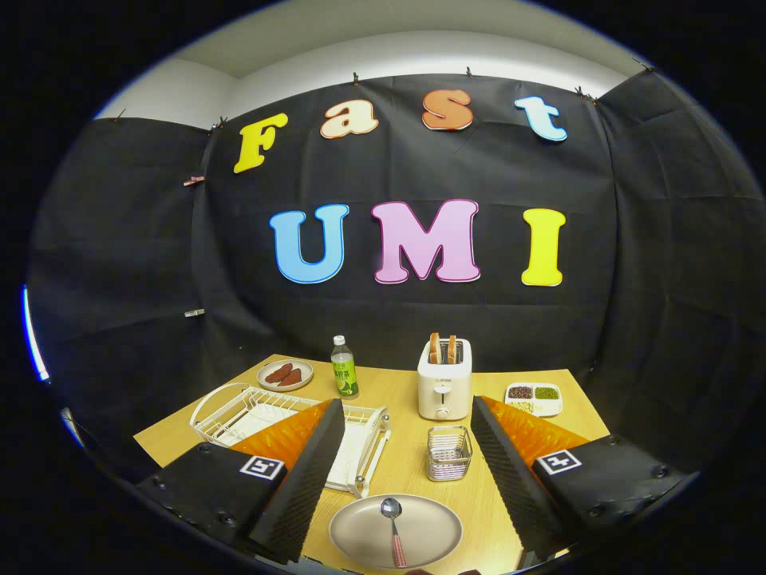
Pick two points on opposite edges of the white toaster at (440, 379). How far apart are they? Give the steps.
Real size ≈ 11.3 cm
Endpoints: (419, 379), (471, 379)
Apparent size = 471 - 419 = 52 px
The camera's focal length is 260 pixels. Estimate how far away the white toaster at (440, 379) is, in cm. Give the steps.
Depth = focal length * real size / apparent size = 260 * 11.3 / 52 = 56.5 cm
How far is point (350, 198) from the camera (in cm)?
81.1
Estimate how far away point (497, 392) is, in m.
0.667
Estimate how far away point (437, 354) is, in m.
0.600
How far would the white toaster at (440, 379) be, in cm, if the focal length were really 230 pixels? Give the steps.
Depth = focal length * real size / apparent size = 230 * 11.3 / 52 = 50.0 cm
